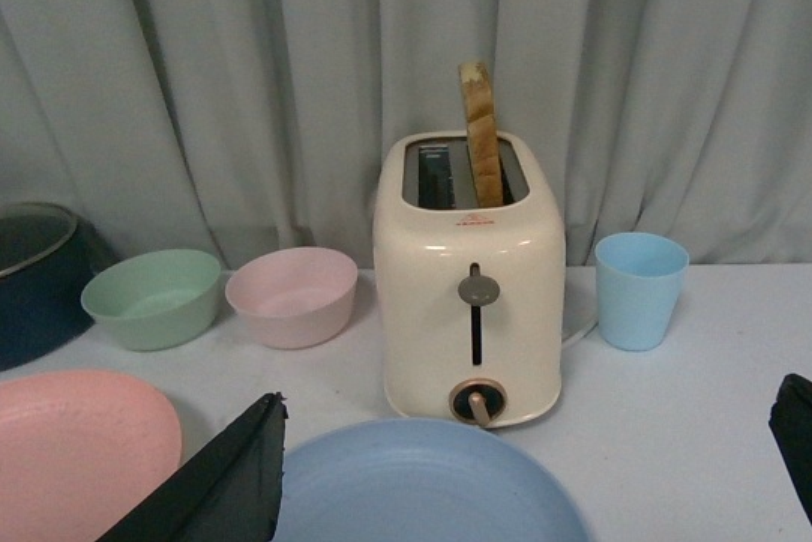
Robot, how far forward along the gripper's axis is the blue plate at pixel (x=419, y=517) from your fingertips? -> Roughly 16.6 cm
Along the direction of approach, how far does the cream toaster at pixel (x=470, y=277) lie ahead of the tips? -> Roughly 22.9 cm
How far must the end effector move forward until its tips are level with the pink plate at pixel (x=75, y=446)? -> Roughly 22.6 cm
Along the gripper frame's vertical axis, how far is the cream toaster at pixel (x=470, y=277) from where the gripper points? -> Down by 11.7 cm
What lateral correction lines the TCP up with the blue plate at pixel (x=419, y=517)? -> Left by 3.1 cm
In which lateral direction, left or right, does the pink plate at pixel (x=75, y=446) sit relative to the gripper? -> Left
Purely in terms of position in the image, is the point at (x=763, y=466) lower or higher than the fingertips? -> Lower
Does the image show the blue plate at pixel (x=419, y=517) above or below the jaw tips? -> Below
